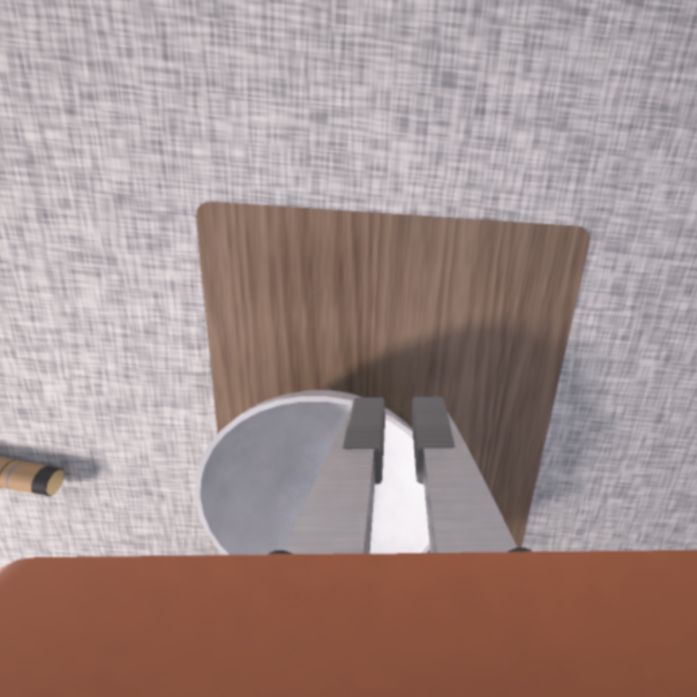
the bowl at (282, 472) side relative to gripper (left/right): left
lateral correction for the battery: 255 mm left
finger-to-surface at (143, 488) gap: 261 mm
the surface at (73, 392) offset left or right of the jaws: 207 mm left
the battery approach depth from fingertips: 124 mm
